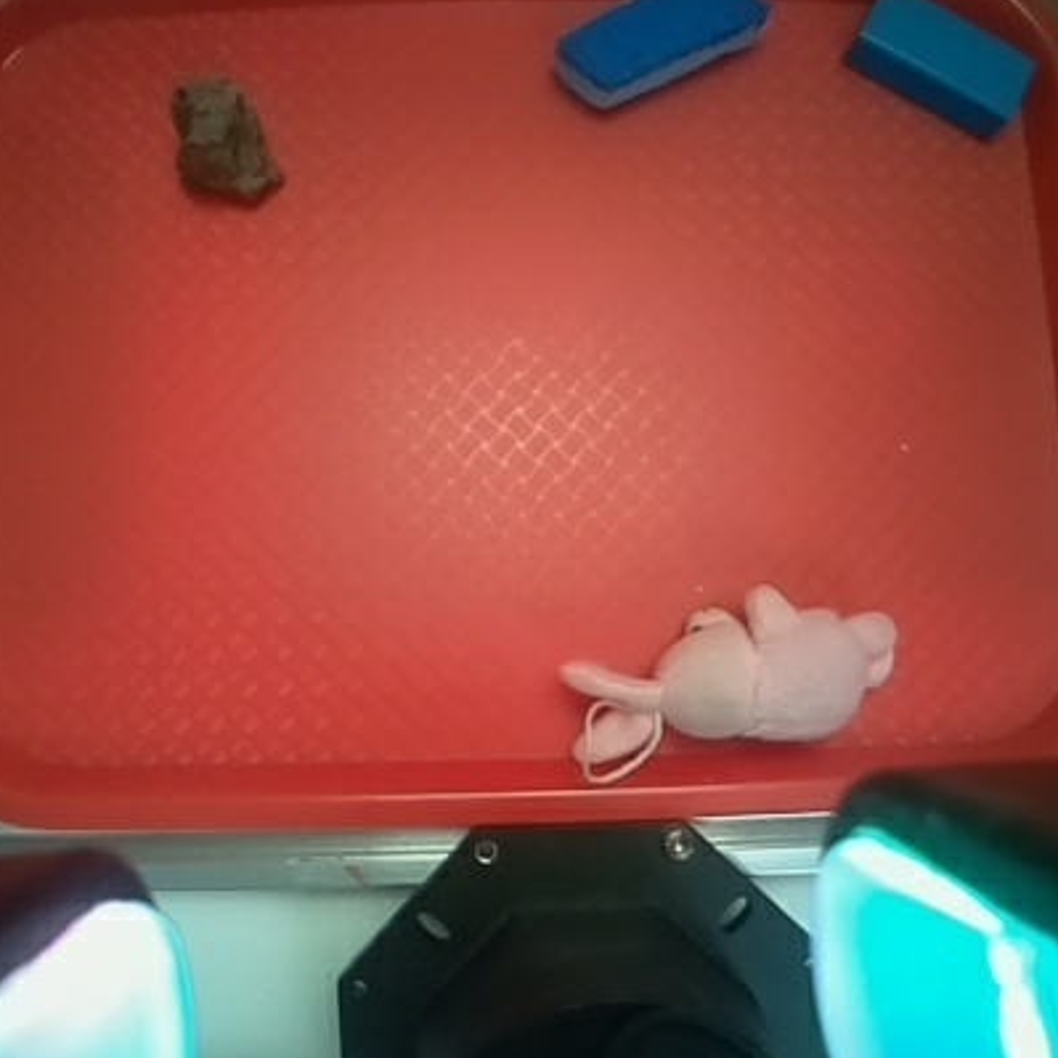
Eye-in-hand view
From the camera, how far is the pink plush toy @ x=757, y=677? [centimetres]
Approx. 26.0 centimetres.

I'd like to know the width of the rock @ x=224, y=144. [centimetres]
Approx. 2.9 centimetres.

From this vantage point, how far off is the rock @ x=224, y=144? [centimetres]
Approx. 26.1 centimetres.

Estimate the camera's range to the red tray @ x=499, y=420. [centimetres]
Approx. 28.5 centimetres.

